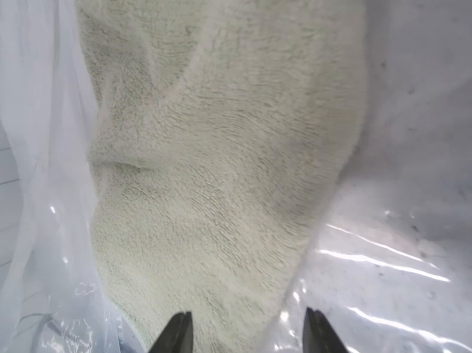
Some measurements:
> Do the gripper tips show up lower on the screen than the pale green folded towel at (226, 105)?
Yes.
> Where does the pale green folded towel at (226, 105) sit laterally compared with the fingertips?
Maybe 1.1 cm left.
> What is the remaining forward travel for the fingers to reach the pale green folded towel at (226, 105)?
5.7 cm more.
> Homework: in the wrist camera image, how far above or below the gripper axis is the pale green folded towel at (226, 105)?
Just 5.3 cm up.
